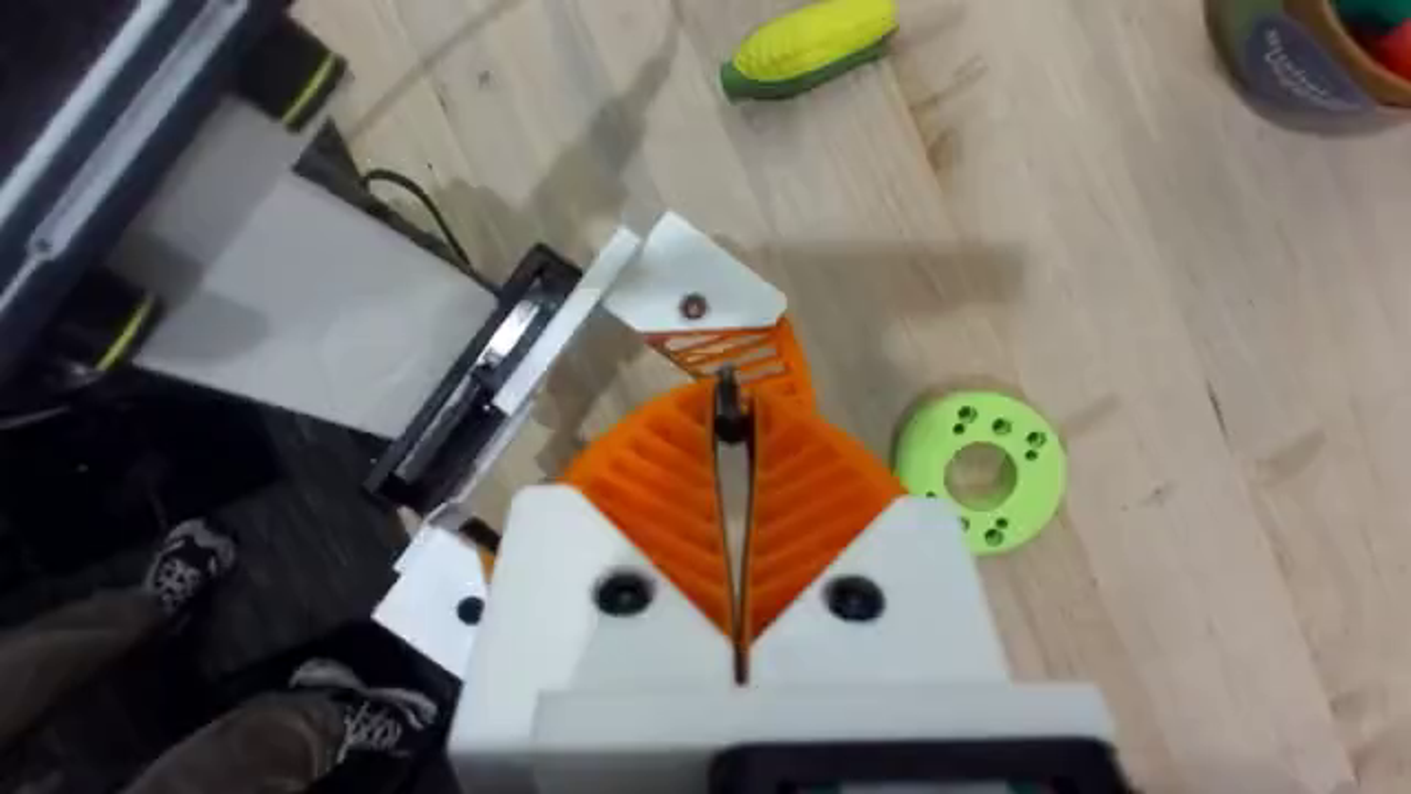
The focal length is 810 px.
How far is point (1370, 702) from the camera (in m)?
0.45
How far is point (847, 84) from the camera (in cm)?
42.2
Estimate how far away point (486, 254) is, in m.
0.45
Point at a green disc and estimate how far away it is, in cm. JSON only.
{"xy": [962, 420], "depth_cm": 42.6}
